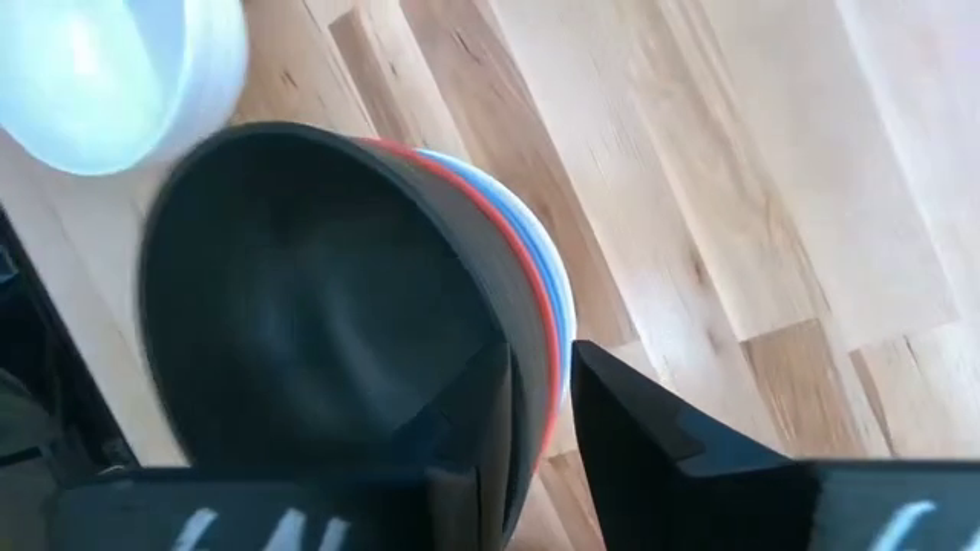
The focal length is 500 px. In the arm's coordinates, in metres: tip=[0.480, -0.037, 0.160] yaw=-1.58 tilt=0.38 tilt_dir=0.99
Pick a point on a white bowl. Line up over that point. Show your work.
White bowl: pixel (124, 69)
Spot straight below the gripper: (619, 267)
Error right in the picture ≈ -0.283 m
Error up in the picture ≈ 0.109 m
Picture right, in the arm's axes = (cos(yaw), sin(yaw)) = (cos(-1.58), sin(-1.58)) = (-0.009, -1.000)
Picture up, in the arm's axes = (-sin(yaw), cos(yaw)) = (1.000, -0.009)
Move = error right * picture right + error up * picture up = -0.283 * (-0.009, -1.000) + 0.109 * (1.000, -0.009) = (0.112, 0.282) m
Goal = tip + move = (0.480, -0.037) + (0.112, 0.282) = (0.592, 0.245) m
Length of the move = sqrt(0.112^2 + 0.282^2) = 0.303 m
Lined up before the move (within 0.02 m)? 0.303 >= 0.02, so no
